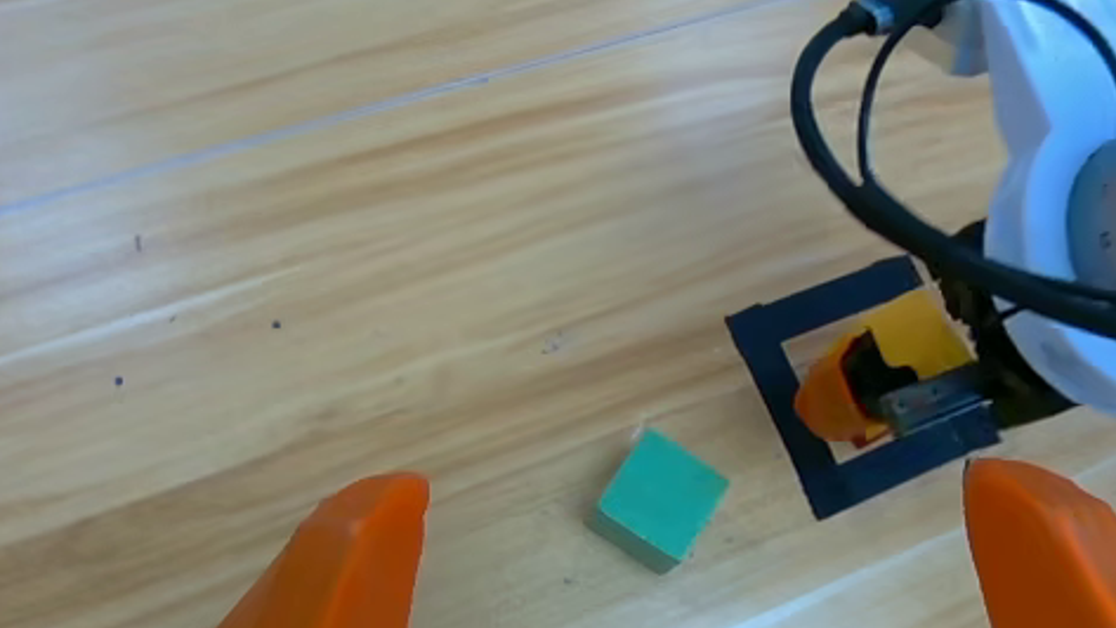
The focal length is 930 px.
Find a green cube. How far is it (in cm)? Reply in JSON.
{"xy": [661, 501], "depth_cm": 36.4}
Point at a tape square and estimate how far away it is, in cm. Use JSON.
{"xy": [784, 393], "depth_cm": 42.8}
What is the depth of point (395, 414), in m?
0.399
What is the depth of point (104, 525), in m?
0.369
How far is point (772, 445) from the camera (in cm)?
42.1
